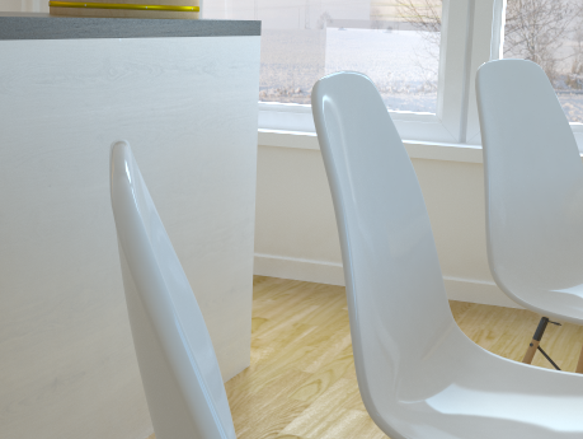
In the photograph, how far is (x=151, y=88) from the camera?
2442 mm

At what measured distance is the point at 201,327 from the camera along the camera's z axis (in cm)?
79

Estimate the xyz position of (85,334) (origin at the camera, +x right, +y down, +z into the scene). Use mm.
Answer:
(-419, 233, 2282)

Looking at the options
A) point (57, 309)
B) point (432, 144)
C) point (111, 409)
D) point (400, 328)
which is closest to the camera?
point (400, 328)

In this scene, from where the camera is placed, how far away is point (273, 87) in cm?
419

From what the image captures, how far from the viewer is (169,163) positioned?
2.56 m

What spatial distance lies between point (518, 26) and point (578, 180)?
5.34 ft

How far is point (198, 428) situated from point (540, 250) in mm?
1827

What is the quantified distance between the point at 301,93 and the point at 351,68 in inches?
8.5

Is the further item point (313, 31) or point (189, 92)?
point (313, 31)

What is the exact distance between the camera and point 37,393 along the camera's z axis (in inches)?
84.1

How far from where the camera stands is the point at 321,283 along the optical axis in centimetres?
413

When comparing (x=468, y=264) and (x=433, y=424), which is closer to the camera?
(x=433, y=424)

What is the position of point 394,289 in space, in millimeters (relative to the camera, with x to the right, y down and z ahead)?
(143, 97, 1571)

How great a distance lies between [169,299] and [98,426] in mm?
1958

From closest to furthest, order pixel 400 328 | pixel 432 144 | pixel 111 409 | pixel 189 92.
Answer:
pixel 400 328
pixel 111 409
pixel 189 92
pixel 432 144

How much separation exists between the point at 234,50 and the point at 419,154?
1224 millimetres

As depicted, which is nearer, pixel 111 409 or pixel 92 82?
pixel 92 82

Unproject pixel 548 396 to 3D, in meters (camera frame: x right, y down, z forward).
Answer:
(0.36, 0.25, 1.59)

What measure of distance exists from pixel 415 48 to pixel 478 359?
245 cm

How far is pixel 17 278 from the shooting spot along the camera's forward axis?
2.03 meters

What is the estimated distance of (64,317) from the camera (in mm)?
2199

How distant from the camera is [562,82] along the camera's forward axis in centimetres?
381
